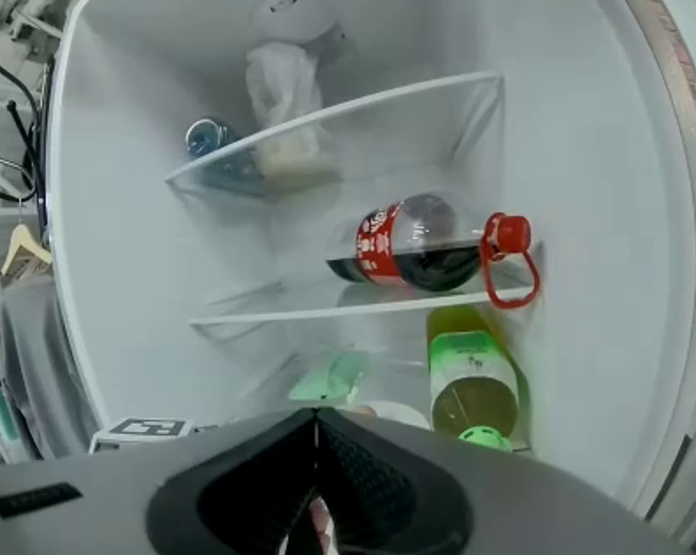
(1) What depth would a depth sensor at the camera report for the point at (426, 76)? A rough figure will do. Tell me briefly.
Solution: Roughly 0.44m from the viewpoint.
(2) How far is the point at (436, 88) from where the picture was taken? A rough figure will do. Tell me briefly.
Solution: 0.21m from the camera.
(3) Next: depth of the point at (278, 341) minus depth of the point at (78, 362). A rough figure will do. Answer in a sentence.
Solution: The point at (278, 341) is 0.35m farther back.
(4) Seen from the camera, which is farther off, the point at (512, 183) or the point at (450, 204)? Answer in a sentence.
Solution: I think the point at (450, 204).
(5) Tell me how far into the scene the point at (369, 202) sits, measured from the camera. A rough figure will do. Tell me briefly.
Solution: Somewhere near 0.51m.
